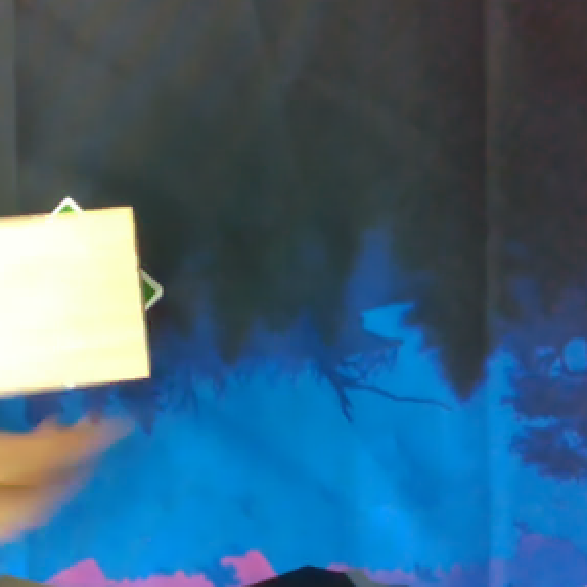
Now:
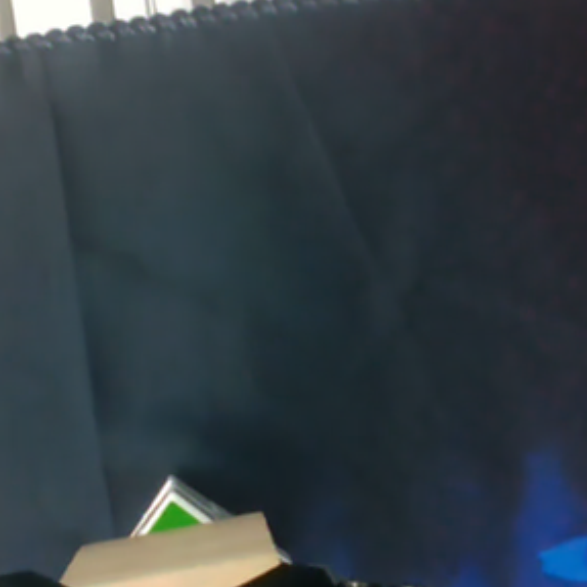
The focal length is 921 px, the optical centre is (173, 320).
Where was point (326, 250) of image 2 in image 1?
[227, 40]
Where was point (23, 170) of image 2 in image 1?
out of view
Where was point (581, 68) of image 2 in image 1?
out of view
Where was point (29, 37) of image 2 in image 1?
out of view
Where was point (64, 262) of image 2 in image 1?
[5, 18]
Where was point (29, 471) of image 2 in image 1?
out of view
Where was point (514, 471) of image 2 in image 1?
[353, 243]
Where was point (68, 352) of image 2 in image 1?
out of view
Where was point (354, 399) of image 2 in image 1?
[233, 168]
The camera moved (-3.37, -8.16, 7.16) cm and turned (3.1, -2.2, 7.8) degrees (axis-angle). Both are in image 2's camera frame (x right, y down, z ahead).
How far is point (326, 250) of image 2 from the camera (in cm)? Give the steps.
Same point in image 1: (227, 40)
Lens distortion: small
Corrected for the turn = (227, 40) rotated by (-3.1, 2.2, -7.8) degrees = (227, 86)
Shift in y = 86 − 250 = -164 px
Pixels from centre = 86 − 320 = -234 px
Depth = (focal length × move down − pixels from centre × move ahead) / shift = (921 × (-8.16) − (-234) × 7.16) / (-164) = (-7515.36 − (-1675.44)) / (-164) = -5839.92 / (-164) = 35.6 cm
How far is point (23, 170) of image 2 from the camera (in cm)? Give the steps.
Same point in image 1: out of view, so can't triangulate
Depth by eye ≈ 36.2 cm
